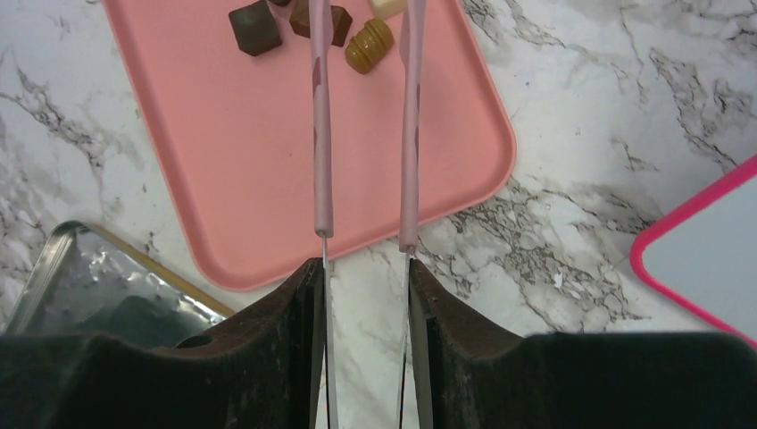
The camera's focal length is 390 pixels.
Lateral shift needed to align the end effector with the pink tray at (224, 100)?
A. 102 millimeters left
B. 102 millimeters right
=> A
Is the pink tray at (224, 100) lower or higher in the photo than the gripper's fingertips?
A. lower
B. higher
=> B
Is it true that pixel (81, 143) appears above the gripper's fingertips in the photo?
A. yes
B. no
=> A
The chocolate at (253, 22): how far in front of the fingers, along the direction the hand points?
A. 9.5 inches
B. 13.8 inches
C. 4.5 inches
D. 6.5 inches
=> D
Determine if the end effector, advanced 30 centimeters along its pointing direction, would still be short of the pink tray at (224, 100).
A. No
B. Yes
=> A
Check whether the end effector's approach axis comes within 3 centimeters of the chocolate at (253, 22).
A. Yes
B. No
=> B
